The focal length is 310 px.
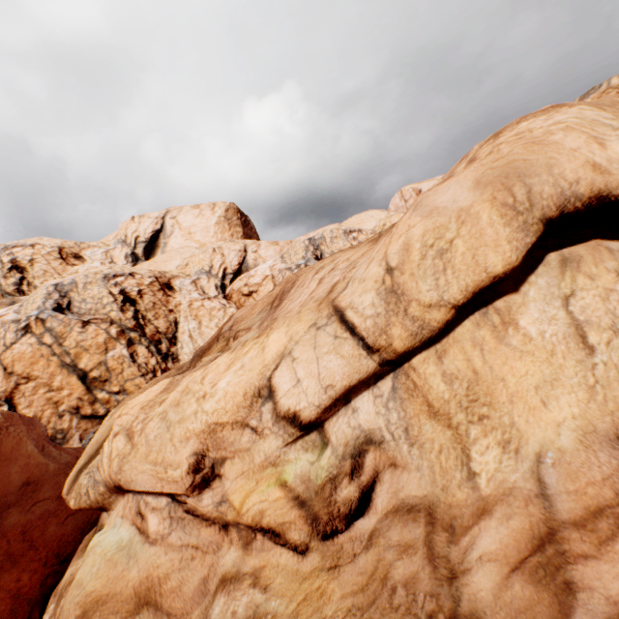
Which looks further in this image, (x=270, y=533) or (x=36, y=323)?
(x=36, y=323)

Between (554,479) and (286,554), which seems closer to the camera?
(554,479)

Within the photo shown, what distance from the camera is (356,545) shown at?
20.7ft

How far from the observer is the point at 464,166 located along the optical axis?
779 cm

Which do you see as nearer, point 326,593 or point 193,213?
point 326,593

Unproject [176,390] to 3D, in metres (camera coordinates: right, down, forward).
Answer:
(-3.12, 1.89, 7.26)

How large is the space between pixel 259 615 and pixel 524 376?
23.4 ft

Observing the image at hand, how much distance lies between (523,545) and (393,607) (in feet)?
9.13

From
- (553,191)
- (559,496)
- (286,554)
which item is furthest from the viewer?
(286,554)

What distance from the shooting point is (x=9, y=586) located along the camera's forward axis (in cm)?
952

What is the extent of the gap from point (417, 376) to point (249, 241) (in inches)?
1732

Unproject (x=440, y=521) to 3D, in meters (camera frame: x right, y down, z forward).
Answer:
(2.38, 3.86, 5.62)

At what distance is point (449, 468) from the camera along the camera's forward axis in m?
5.80

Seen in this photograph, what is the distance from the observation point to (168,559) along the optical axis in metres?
7.06

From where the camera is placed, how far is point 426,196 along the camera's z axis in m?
7.90

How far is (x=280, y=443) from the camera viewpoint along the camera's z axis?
265 inches

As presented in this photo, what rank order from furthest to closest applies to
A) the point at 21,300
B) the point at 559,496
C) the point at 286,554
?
the point at 21,300 → the point at 286,554 → the point at 559,496

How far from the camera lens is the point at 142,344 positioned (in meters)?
31.7

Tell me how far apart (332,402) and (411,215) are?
195 inches

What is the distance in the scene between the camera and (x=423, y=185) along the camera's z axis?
155 ft

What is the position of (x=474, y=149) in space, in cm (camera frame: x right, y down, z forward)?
(435, -422, 816)

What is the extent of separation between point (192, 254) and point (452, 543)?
4444 centimetres

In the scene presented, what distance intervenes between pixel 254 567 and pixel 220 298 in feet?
120
